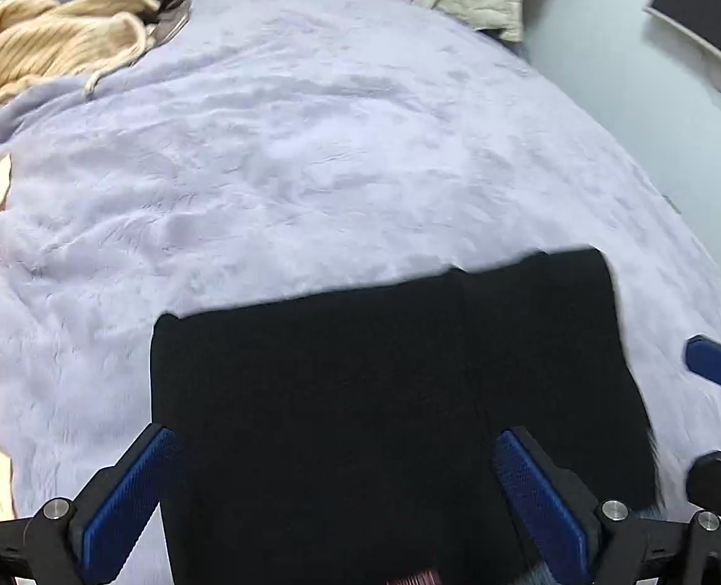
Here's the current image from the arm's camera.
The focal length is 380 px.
which nearer the black pants at x=383, y=421 vs the small pink label at x=414, y=584	small pink label
the lilac bedspread at x=302, y=141 z-depth (metres)	0.371
the spot at pixel x=378, y=255 depth (from camera) (metres)	0.293
lens-to-spot at pixel x=515, y=57 distance (metres)	0.734
camera distance the spot at pixel x=511, y=71 minus the spot at pixel x=336, y=317 (metres)	0.462
direct distance the spot at pixel x=528, y=67–the black pants at x=383, y=421 (metres)	0.870
distance camera to the spot at pixel x=180, y=496 (metres)	0.133
the lilac bedspread at x=302, y=141 to the small pink label at x=414, y=584 dist (metres)	0.380
